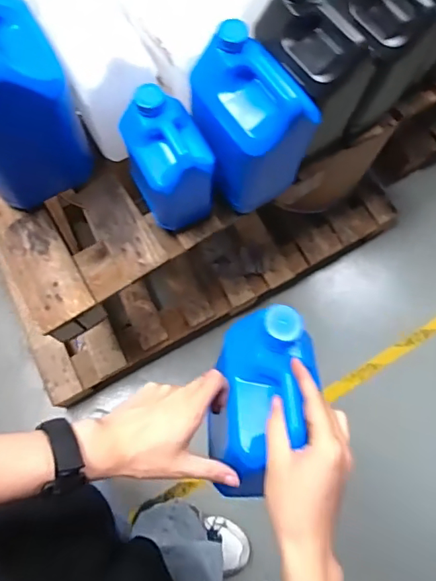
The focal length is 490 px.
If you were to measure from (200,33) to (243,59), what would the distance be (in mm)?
150

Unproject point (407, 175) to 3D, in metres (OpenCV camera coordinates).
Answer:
(0.649, -0.393, 1.614)

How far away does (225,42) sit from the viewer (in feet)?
2.01

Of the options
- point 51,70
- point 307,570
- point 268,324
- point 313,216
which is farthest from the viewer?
point 313,216

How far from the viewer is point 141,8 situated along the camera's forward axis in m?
0.70

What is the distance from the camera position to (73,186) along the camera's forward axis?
85.8 centimetres

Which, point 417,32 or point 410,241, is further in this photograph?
point 410,241

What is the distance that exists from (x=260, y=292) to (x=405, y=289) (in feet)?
1.81

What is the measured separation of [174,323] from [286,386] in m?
0.87

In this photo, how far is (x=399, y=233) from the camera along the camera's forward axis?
1610mm

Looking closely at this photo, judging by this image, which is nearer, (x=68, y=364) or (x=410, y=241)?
(x=68, y=364)

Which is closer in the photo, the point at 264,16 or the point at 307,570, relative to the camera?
the point at 307,570

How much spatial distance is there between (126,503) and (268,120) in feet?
3.63

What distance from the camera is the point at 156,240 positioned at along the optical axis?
0.85 m

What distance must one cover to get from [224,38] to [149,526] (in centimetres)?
108.0

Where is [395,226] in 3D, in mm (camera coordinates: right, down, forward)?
(590, -218, 1609)

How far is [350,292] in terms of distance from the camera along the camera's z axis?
5.414 ft

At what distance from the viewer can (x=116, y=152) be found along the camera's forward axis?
2.822 ft

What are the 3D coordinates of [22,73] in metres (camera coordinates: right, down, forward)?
(-0.241, -0.265, 0.558)

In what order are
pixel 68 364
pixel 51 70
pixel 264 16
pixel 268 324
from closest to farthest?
1. pixel 268 324
2. pixel 51 70
3. pixel 264 16
4. pixel 68 364

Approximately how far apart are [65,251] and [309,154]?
1.525 ft

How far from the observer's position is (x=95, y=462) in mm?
464

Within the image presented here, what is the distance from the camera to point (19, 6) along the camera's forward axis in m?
0.63
